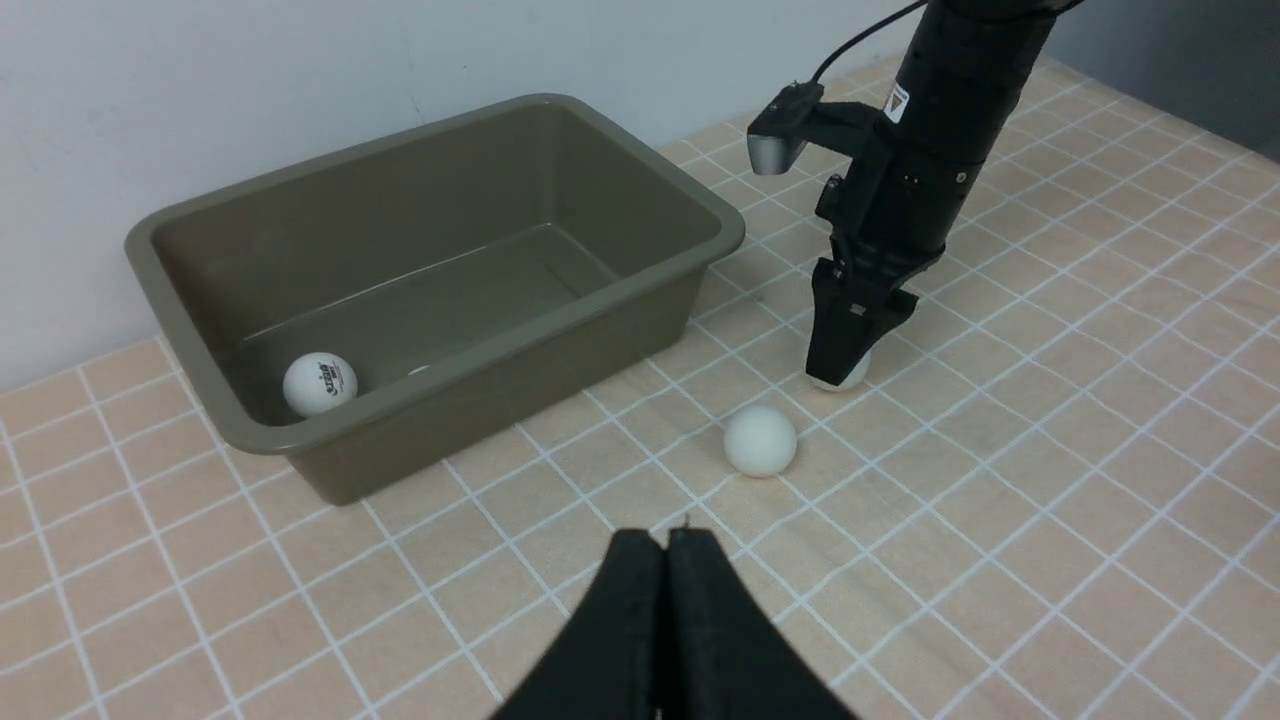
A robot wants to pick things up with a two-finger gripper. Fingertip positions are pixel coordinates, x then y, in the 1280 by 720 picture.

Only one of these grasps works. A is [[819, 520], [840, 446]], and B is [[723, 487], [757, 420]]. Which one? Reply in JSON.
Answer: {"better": "B", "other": "misses"}

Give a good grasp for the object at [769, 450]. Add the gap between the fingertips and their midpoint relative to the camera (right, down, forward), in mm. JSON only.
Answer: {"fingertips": [[708, 443], [804, 476]], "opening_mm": 58, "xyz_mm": [63, 50, 513]}

